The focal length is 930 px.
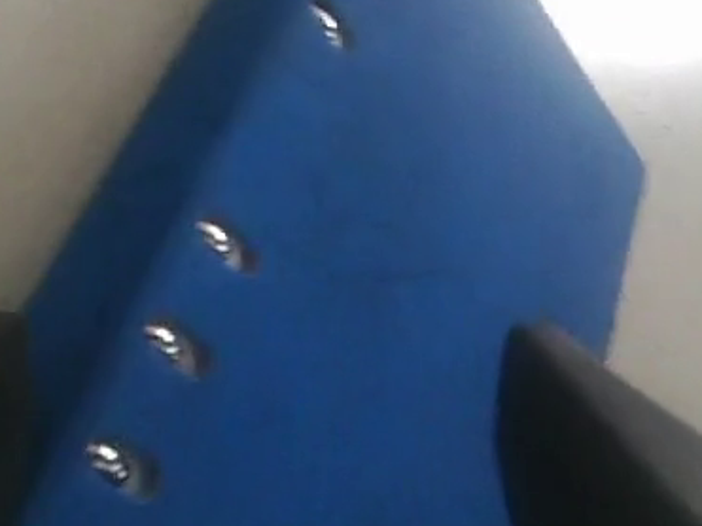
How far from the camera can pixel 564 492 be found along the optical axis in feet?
0.352

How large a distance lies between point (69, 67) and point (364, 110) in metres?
0.052

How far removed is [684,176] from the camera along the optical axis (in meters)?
0.331

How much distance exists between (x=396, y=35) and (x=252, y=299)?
0.207 feet

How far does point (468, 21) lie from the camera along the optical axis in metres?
0.194

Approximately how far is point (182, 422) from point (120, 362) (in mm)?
13

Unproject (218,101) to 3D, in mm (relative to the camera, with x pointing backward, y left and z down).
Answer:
(-147, 21, -26)

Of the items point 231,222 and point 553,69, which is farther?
point 553,69

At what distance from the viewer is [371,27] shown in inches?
6.64

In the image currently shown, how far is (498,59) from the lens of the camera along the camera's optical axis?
202mm

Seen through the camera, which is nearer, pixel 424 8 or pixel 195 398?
pixel 195 398

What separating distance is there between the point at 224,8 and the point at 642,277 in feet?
0.605

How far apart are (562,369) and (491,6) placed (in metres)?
0.114

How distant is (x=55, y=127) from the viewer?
0.147 meters

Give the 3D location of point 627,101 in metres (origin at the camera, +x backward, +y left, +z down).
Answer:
(-0.305, -0.089, -0.053)

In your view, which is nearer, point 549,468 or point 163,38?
point 549,468

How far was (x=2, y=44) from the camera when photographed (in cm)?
14.2

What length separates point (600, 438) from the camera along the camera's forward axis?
0.320ft

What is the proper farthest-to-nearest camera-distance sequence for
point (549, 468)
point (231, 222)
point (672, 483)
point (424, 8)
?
point (424, 8), point (231, 222), point (549, 468), point (672, 483)

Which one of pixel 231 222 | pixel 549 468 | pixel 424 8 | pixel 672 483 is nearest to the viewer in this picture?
pixel 672 483

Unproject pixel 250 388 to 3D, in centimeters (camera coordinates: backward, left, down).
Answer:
(-14.0, 1.5, 1.9)

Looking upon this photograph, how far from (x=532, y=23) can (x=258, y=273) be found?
10.8 cm

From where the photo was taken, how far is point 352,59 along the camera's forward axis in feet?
0.537
